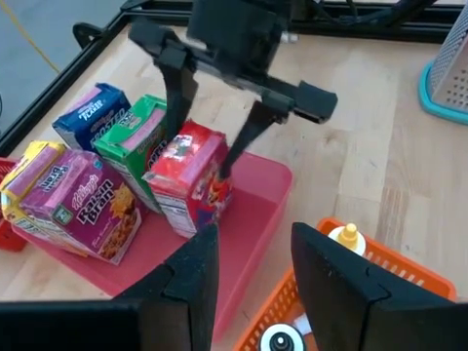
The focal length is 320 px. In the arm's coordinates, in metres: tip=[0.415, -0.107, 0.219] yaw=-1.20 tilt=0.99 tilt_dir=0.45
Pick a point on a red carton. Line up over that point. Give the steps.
Red carton: at (190, 180)
Where the gripper would land: (261, 331)
Error right in the image: about -0.050 m
Error up in the image: about 0.102 m
Image right, in the arm's axes = (cos(yaw), sin(yaw)) = (cos(-1.20), sin(-1.20)) = (0.362, -0.932)
Image up, in the arm's axes = (-sin(yaw), cos(yaw)) = (0.932, 0.362)
Move = error right * image right + error up * image up = -0.050 * (0.362, -0.932) + 0.102 * (0.932, 0.362) = (0.077, 0.084) m
Goal = tip + move = (0.415, -0.107) + (0.077, 0.084) = (0.492, -0.023) m
Length of the move = sqrt(0.077^2 + 0.084^2) = 0.114 m
Lined up already (within 0.02 m)? 0.114 >= 0.02, so no
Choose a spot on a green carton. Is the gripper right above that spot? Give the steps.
Green carton: at (136, 137)
Where the gripper would land: (261, 331)
Error right in the image: about -0.107 m
Error up in the image: about 0.156 m
Image right, in the arm's axes = (cos(yaw), sin(yaw)) = (cos(-1.20), sin(-1.20)) = (0.362, -0.932)
Image up, in the arm's axes = (-sin(yaw), cos(yaw)) = (0.932, 0.362)
Move = error right * image right + error up * image up = -0.107 * (0.362, -0.932) + 0.156 * (0.932, 0.362) = (0.107, 0.156) m
Goal = tip + move = (0.415, -0.107) + (0.107, 0.156) = (0.522, 0.049) m
Length of the move = sqrt(0.107^2 + 0.156^2) = 0.189 m
Lined up (within 0.02 m)? 0.189 >= 0.02, so no
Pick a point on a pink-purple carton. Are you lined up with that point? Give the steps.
Pink-purple carton: at (76, 199)
Where the gripper would land: (261, 331)
Error right in the image: about -0.157 m
Error up in the image: about 0.100 m
Image right, in the arm's axes = (cos(yaw), sin(yaw)) = (cos(-1.20), sin(-1.20)) = (0.362, -0.932)
Image up, in the arm's axes = (-sin(yaw), cos(yaw)) = (0.932, 0.362)
Move = error right * image right + error up * image up = -0.157 * (0.362, -0.932) + 0.100 * (0.932, 0.362) = (0.036, 0.183) m
Goal = tip + move = (0.415, -0.107) + (0.036, 0.183) = (0.451, 0.076) m
Length of the move = sqrt(0.036^2 + 0.183^2) = 0.187 m
Lined up (within 0.02 m)? 0.187 >= 0.02, so no
